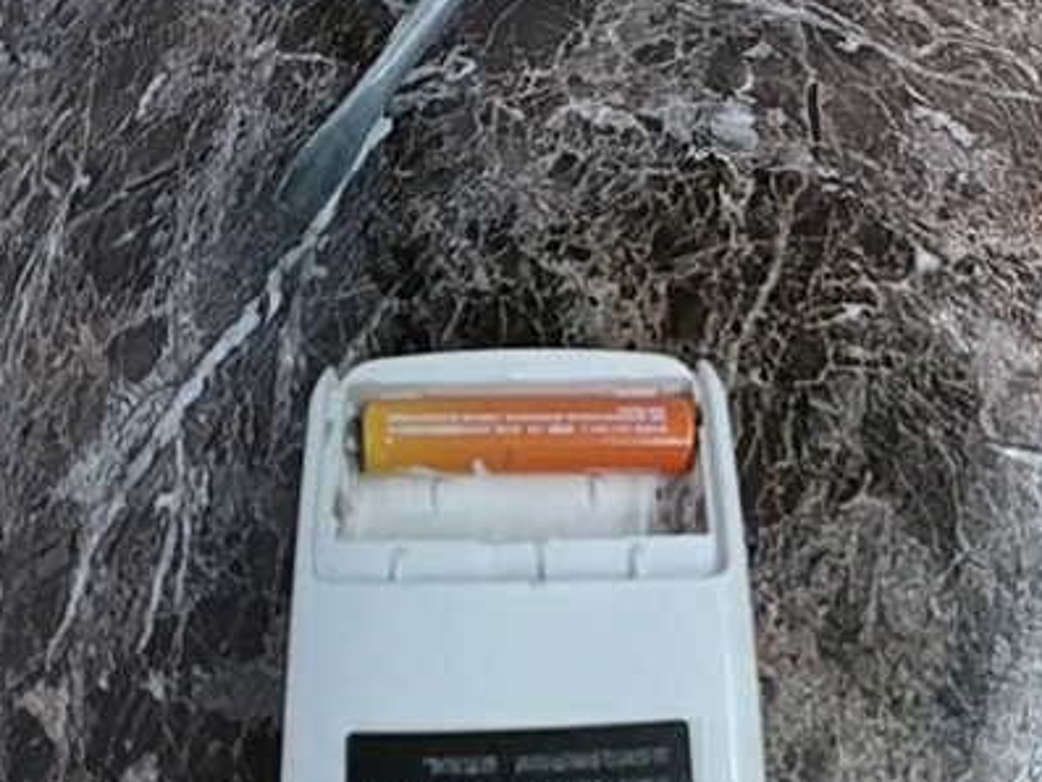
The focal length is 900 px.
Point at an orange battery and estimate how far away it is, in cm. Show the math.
Location: (560, 431)
Endpoints: (363, 435), (696, 435)
Apparent size = 696 − 363 = 333 px
True size ≈ 4.3 cm
Distance = focal length × true size / apparent size = 900 × 4.3 / 333 = 11.6 cm
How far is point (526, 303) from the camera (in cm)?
18.4
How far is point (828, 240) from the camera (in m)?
0.176
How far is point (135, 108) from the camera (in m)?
0.225
